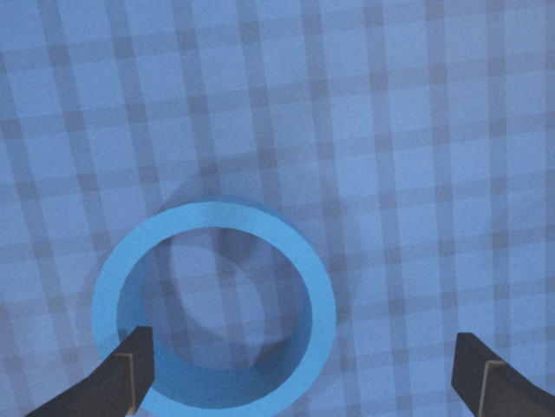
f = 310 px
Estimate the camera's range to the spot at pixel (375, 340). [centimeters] about 15.1cm
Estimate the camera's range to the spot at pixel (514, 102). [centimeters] about 13.7cm
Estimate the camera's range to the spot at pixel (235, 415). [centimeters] about 12.7cm
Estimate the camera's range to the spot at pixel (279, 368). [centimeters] about 13.6cm
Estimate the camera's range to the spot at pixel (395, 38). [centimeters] about 13.1cm
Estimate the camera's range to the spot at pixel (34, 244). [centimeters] about 13.7cm
